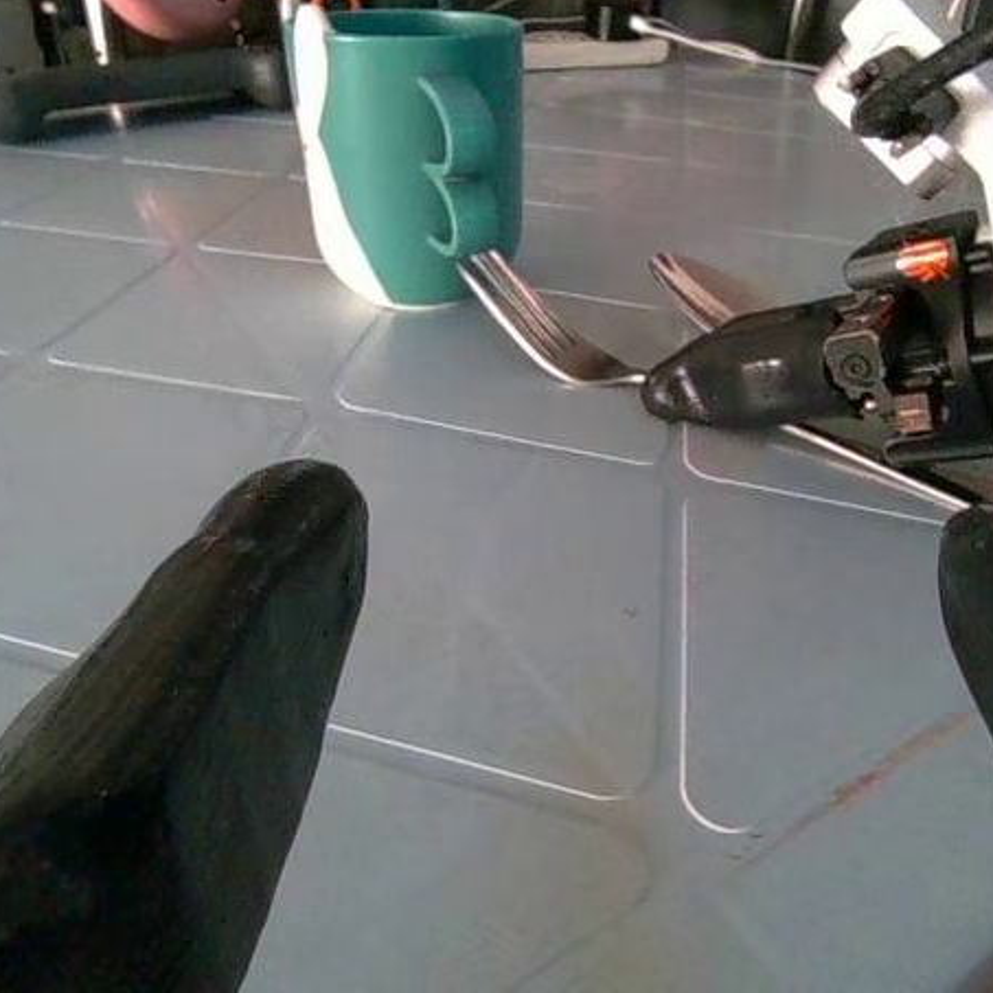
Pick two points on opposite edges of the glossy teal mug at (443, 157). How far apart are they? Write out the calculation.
True size ≈ 7.7 cm
Edge pixels: (303, 157), (522, 157)
Apparent size = 522 - 303 = 219 px
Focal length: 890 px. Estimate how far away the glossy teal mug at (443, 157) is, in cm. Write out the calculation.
Distance from the camera = focal length · true size / apparent size = 890 · 7.7 / 219 = 31.3 cm
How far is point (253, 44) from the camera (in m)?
0.618
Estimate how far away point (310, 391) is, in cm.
27.4
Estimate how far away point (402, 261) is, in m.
0.313
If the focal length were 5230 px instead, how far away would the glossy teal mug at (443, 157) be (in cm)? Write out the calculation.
Distance from the camera = focal length · true size / apparent size = 5230 · 7.7 / 219 = 183.9 cm
